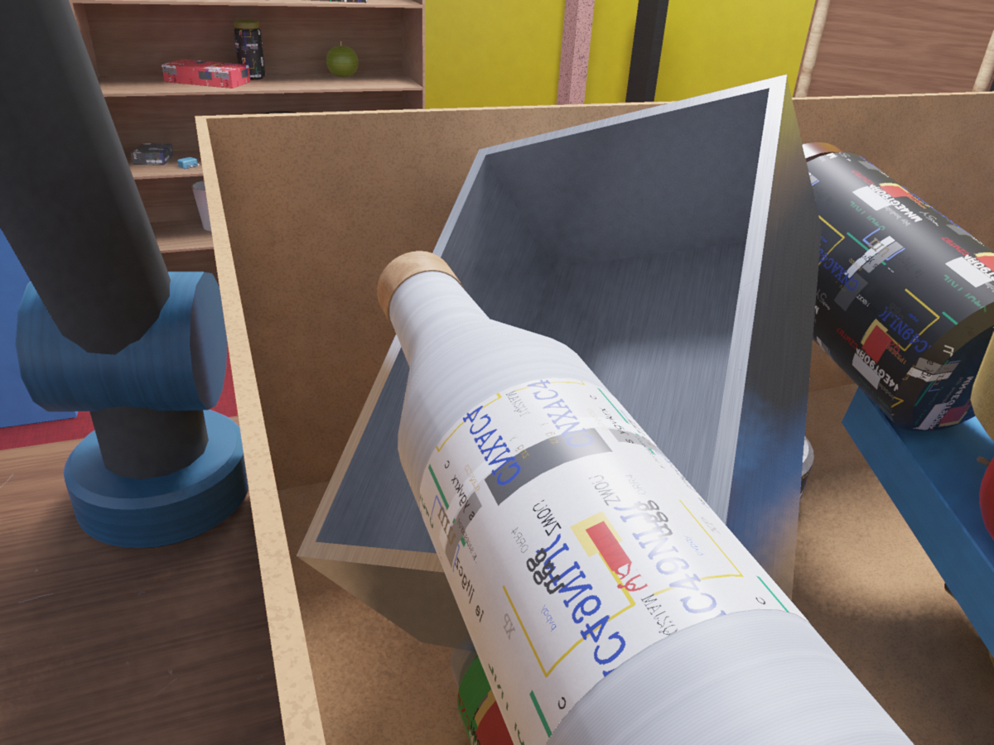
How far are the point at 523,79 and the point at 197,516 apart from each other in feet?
11.038

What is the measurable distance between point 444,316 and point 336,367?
7.92 inches

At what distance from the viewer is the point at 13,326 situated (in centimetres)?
142.3

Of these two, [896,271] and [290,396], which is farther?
[290,396]

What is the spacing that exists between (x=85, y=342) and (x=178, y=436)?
7.5cm

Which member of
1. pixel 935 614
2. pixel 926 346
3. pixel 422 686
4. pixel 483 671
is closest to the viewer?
pixel 483 671

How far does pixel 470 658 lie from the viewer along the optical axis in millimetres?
301

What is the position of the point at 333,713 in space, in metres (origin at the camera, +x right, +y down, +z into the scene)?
(-0.071, 0.149, 0.332)

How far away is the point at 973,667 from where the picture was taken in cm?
36.9

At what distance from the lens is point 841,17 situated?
1.807 meters

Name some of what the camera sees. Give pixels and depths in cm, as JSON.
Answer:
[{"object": "bottle", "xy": [594, 551], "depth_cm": 14.0}]

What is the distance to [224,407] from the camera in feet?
5.298

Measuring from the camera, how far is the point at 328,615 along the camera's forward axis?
37.7cm

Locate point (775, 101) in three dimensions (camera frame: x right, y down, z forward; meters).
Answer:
(0.103, -0.100, 0.281)

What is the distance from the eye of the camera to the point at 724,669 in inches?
4.62

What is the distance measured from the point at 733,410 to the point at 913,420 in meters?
0.181

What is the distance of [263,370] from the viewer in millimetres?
413

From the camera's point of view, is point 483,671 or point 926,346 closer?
point 483,671
